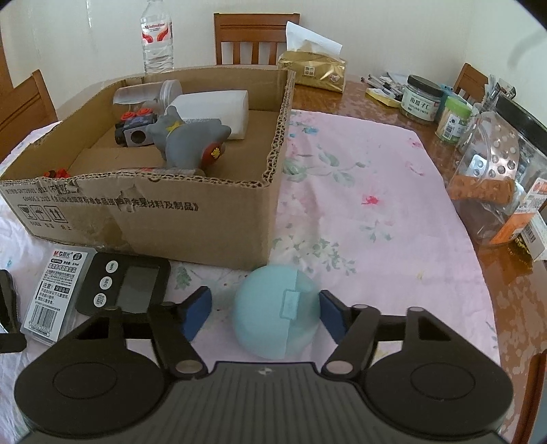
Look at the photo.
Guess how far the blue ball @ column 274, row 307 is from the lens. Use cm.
From where the picture was taken, the blue ball @ column 274, row 307 is about 12.8cm away.
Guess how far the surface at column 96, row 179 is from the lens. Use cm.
From where the picture was taken, the surface at column 96, row 179 is about 11.5cm away.
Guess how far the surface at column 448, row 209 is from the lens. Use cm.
From where the picture was taken, the surface at column 448, row 209 is about 22.2cm away.
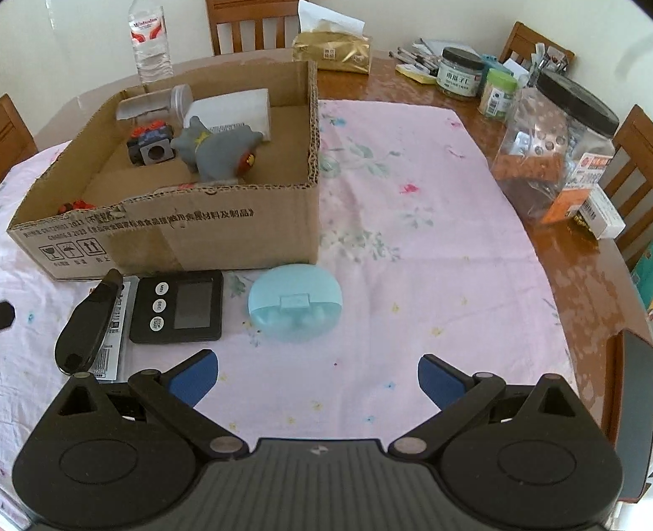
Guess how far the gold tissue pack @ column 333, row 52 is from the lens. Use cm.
From where the picture was taken, the gold tissue pack @ column 333, row 52 is about 42.8cm away.
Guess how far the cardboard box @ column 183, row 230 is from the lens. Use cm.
From where the picture was taken, the cardboard box @ column 183, row 230 is about 17.6cm away.
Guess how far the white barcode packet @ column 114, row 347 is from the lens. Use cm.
From where the picture was taken, the white barcode packet @ column 114, row 347 is about 17.2cm away.
